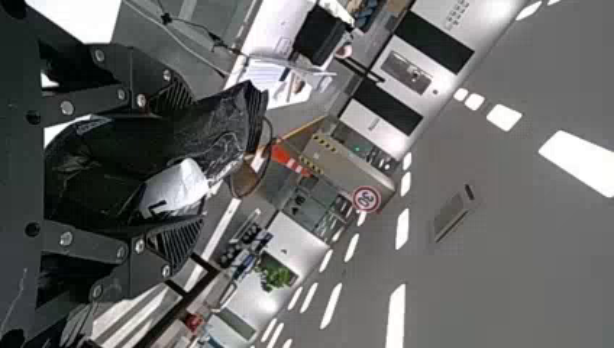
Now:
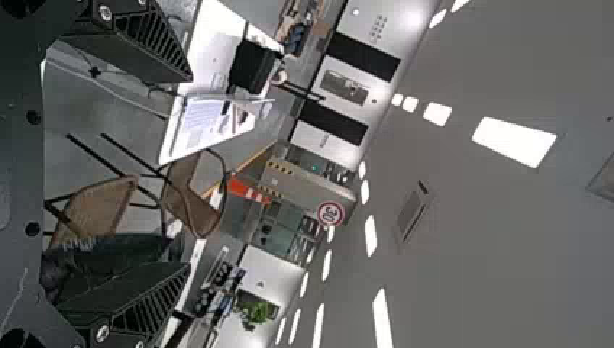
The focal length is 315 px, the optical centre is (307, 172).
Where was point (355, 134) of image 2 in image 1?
[407, 122]
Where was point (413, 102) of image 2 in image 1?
[478, 100]
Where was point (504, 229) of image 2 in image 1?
[553, 256]
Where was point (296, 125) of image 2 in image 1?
[348, 103]
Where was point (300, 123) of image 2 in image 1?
[353, 102]
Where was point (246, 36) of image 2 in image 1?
[320, 3]
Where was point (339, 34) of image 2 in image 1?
[413, 14]
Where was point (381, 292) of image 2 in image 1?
[402, 287]
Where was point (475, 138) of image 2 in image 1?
[542, 151]
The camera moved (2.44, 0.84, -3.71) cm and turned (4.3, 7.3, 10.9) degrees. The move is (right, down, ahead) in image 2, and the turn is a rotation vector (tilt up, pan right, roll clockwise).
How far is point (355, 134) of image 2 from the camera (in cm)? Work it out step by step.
In image 1: (407, 122)
Lens distortion: small
Without the rotation = (407, 122) rotated by (-4.3, -7.3, -10.9) degrees = (355, 133)
Shift in y = 133 - 134 = -1 px, too small to triangulate
Depth by eye ≈ 930.0 cm
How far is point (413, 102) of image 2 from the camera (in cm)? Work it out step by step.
In image 1: (478, 100)
Lens distortion: small
Without the rotation = (478, 100) rotated by (-4.3, -7.3, -10.9) degrees = (414, 103)
Shift in x = 414 - 413 = 1 px, too small to triangulate
Depth by eye ≈ 648.0 cm
